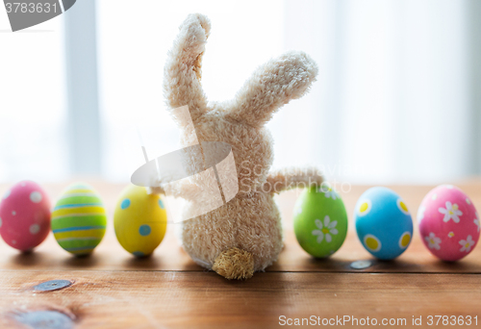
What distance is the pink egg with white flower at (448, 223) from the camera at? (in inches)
About 15.4in
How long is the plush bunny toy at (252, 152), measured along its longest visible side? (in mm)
About 190mm
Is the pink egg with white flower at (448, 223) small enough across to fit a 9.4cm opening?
Yes
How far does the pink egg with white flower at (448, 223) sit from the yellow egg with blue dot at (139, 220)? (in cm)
About 24.1cm
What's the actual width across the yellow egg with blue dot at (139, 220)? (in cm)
About 4.3cm
